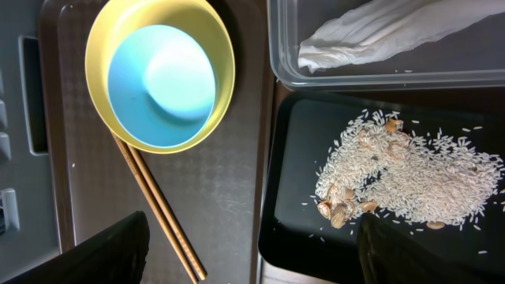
Q: Find the true width of the light blue bowl. Tell me briefly.
A: Best guess: 112 mm.
Q: Need depth of the yellow plate from the camera. Tell me briefly.
A: Somewhere near 288 mm.
